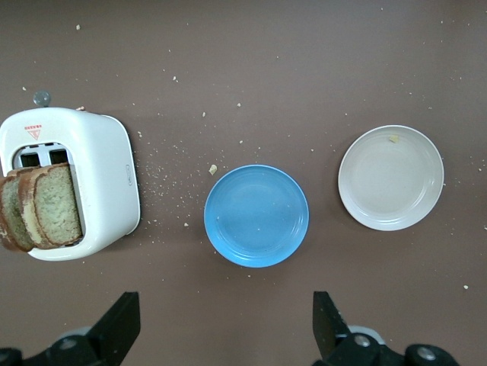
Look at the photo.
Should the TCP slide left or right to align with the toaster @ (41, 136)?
Confirmed: left.
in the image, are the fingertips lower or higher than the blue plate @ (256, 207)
The fingertips are lower in the image.
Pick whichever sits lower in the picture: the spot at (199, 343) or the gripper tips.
In the picture, the spot at (199, 343) appears lower than the gripper tips.
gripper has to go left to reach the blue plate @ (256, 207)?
No
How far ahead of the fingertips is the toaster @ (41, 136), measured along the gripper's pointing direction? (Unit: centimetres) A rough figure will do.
It's 25cm.
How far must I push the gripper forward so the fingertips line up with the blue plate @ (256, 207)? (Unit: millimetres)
Around 407mm to go.
